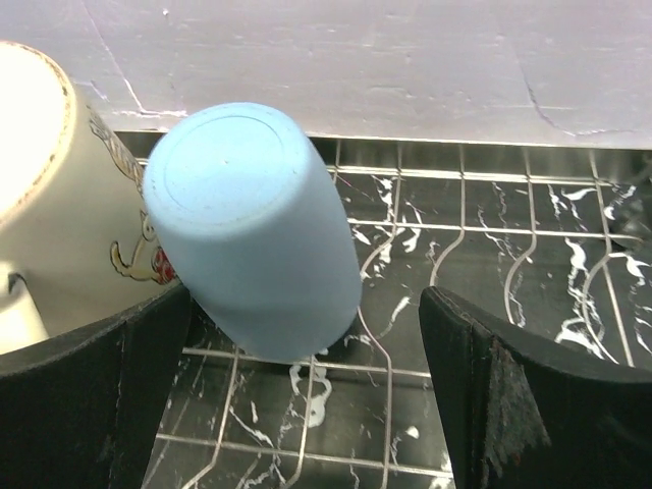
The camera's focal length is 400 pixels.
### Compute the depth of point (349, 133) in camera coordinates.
31.8 centimeters

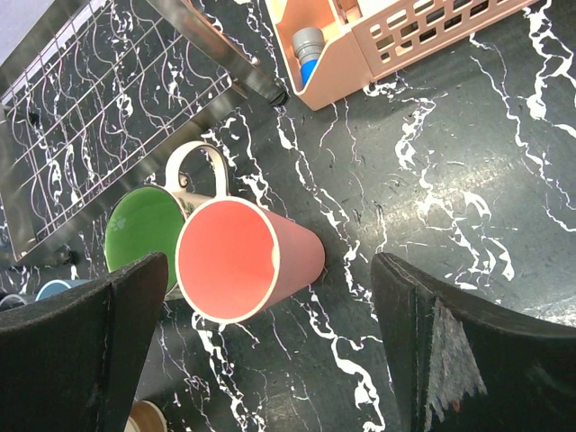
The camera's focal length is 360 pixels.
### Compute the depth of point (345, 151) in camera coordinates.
34.9 centimeters

